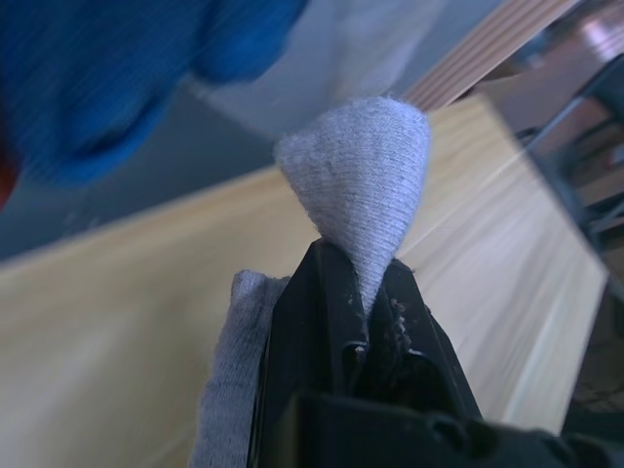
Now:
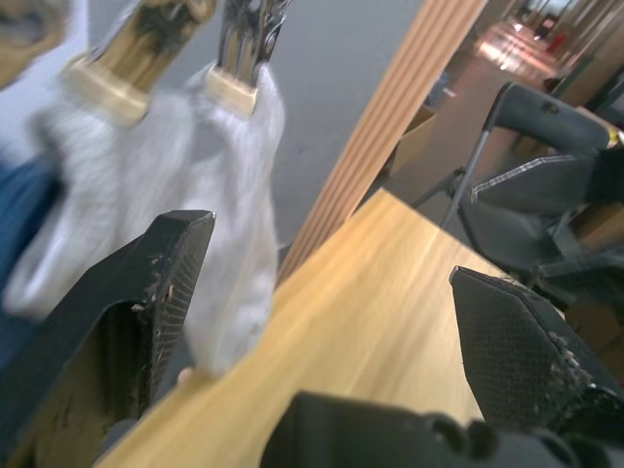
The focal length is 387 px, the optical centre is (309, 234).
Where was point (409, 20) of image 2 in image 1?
out of view
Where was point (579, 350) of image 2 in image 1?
on the gripper
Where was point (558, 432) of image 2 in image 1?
on the gripper
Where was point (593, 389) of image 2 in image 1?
on the gripper
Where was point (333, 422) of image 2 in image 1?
on the gripper
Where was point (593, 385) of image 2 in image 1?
on the gripper
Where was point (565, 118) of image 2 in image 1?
out of view
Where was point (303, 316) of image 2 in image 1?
hidden
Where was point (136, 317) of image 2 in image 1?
on the gripper
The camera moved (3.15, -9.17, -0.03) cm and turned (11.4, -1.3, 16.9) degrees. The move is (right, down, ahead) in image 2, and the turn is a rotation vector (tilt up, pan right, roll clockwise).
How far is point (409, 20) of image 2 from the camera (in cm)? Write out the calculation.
Same point in image 1: out of view, so can't triangulate
Estimated depth ≈ 34.3 cm
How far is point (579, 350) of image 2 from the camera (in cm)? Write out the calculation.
Same point in image 1: it moves with the camera, so can't triangulate
Estimated depth ≈ 6.7 cm
